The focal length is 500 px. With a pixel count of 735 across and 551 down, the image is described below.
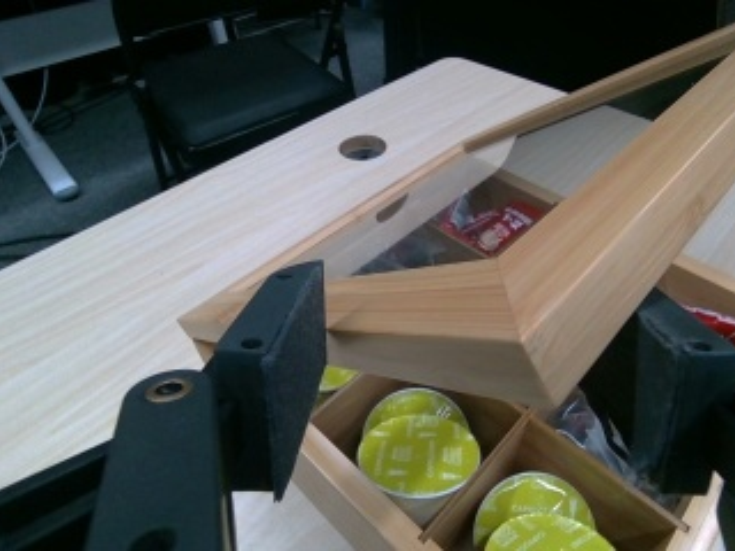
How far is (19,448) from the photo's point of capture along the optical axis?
1.009 ft

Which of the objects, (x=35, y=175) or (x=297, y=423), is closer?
(x=297, y=423)

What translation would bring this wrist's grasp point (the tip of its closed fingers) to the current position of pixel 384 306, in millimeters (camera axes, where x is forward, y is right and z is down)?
(1, -16, 0)

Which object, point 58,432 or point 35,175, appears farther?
point 35,175

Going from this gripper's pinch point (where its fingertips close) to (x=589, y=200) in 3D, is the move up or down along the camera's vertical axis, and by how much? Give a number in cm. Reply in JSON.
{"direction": "up", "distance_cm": 2.3}

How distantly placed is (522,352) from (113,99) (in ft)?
7.620

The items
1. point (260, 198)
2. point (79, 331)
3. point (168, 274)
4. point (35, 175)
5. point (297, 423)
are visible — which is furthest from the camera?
point (35, 175)

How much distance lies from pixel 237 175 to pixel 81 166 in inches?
58.37

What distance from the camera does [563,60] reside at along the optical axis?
3.652 ft

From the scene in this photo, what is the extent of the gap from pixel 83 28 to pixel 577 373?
2.049 metres

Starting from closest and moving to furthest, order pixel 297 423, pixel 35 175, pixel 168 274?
pixel 297 423 < pixel 168 274 < pixel 35 175

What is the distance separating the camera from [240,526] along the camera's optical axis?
264mm

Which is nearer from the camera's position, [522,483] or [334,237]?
[522,483]

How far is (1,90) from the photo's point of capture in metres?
1.642

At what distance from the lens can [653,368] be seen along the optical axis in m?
0.073

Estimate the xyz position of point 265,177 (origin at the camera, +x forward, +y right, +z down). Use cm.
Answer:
(49.3, -9.7, -9.4)

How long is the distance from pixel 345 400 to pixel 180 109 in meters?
0.975

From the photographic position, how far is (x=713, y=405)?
2.65 inches

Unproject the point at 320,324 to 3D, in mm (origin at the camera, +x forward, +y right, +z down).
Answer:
(101, -9, 10)

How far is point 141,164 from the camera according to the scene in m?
1.694

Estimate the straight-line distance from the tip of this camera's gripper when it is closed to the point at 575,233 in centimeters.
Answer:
3.4

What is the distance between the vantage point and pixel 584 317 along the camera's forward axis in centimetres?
7.4

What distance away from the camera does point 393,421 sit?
0.780ft

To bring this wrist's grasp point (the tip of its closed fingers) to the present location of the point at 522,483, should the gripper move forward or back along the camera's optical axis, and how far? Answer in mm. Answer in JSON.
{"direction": "forward", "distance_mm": 99}

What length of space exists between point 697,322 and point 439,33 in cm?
158.9

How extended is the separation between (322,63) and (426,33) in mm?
503

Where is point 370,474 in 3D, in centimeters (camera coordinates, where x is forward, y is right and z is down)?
(20.7, 0.2, 8.2)
